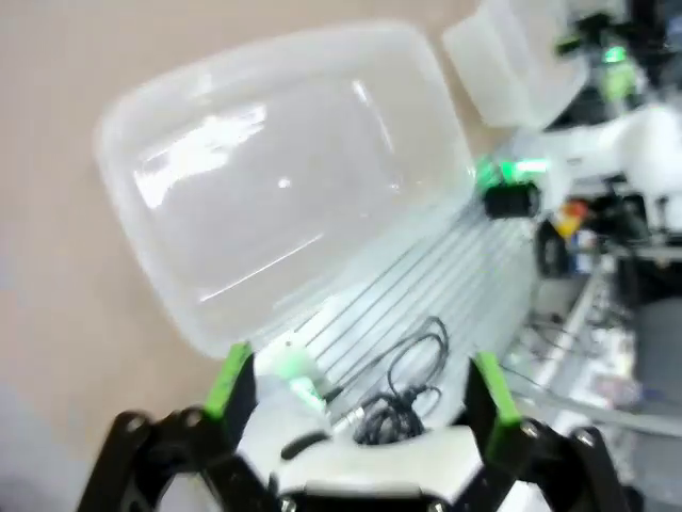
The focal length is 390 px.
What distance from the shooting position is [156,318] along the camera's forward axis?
33.9 cm

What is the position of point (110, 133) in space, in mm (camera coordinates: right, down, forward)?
(-218, -120, 306)

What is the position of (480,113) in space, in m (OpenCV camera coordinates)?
(0.227, -0.241, 0.572)

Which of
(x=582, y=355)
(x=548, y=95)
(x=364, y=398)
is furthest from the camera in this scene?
(x=582, y=355)

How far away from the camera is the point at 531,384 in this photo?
2.742 feet

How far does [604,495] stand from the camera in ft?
0.210

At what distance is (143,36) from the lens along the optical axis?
1.020ft

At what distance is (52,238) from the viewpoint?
283 millimetres

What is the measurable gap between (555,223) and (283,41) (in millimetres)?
808

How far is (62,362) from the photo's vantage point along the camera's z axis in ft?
0.945

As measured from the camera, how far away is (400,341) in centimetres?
67.8

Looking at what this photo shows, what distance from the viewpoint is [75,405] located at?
0.293 meters

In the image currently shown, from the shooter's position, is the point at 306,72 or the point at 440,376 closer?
the point at 306,72

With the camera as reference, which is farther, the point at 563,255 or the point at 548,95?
the point at 563,255

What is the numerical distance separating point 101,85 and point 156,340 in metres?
0.255

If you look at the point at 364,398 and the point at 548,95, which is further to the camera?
the point at 548,95

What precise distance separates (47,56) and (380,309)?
1.975 feet

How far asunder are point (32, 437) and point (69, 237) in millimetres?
207

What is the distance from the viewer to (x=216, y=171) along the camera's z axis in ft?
1.197

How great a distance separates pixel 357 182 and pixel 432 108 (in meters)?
0.176

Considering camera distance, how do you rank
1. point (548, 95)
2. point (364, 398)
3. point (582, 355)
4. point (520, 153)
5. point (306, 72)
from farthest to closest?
point (582, 355)
point (520, 153)
point (548, 95)
point (364, 398)
point (306, 72)

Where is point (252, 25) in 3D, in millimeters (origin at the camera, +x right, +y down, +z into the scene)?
(-100, -266, 371)

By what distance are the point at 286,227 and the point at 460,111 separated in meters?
0.343
